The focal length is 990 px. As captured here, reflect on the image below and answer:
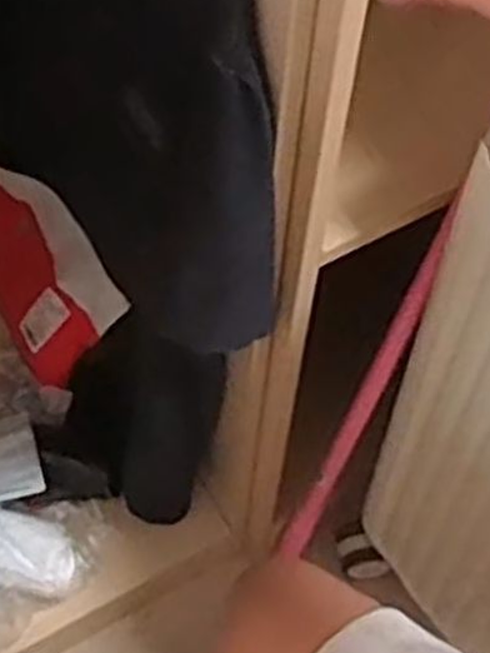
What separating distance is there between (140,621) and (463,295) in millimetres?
519

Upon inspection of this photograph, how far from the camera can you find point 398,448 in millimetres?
910

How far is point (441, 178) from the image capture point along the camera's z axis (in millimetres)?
742

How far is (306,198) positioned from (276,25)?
0.134m

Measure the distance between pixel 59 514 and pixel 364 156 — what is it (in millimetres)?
517

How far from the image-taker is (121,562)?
3.405 ft

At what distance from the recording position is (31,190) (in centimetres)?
109.6

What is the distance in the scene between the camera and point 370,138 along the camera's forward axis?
722mm

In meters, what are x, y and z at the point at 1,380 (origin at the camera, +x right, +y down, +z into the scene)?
(-0.279, 0.061, 1.135)

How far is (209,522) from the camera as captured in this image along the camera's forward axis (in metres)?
1.067

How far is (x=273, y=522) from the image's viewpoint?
1.046 m

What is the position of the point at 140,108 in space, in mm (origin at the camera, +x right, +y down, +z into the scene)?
(-75, -158, 703)

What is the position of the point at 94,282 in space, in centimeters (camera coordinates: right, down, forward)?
(-16.0, -4.8, 104.7)

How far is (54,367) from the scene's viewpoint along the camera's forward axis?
110.8cm

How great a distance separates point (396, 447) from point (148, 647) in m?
0.333

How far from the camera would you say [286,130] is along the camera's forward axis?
0.566 m
